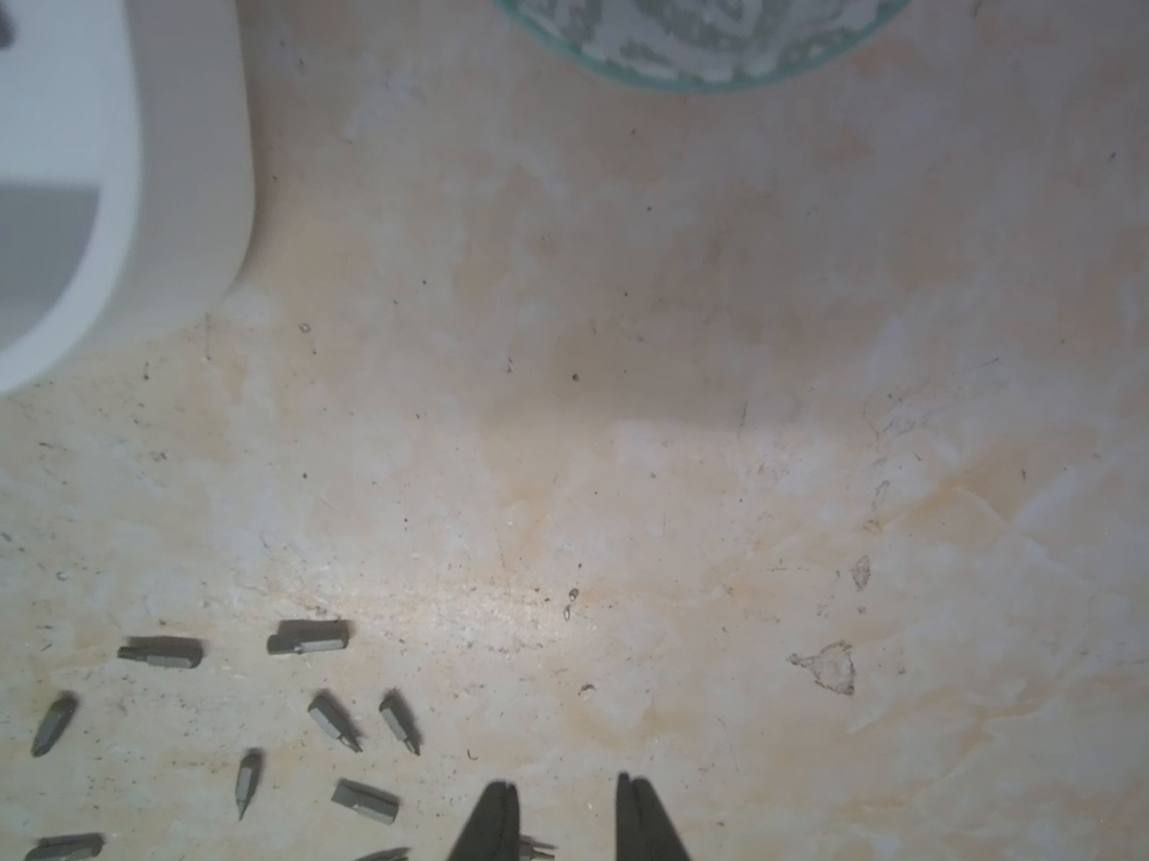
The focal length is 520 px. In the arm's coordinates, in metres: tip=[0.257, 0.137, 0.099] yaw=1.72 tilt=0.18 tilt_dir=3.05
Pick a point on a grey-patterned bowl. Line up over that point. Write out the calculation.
Grey-patterned bowl: pixel (706, 40)
Going straight down, the gripper lands at: (576, 569)
Gap right in the picture ≈ 0.029 m
Gap up in the picture ≈ 0.136 m
Picture right, in the arm's axes = (cos(yaw), sin(yaw)) = (cos(1.72), sin(1.72)) = (-0.149, 0.989)
Picture up, in the arm's axes = (-sin(yaw), cos(yaw)) = (-0.989, -0.149)
Move = gap right × picture right + gap up × picture up = 0.029 × (-0.149, 0.989) + 0.136 × (-0.989, -0.149) = (-0.139, 0.008) m
Goal = tip + move = (0.257, 0.137) + (-0.139, 0.008) = (0.118, 0.145) m
Length of the move = √((-0.139)² + 0.008²) = 0.139 m
Lined up already (within 0.02 m)? 0.139 ≥ 0.02, so no
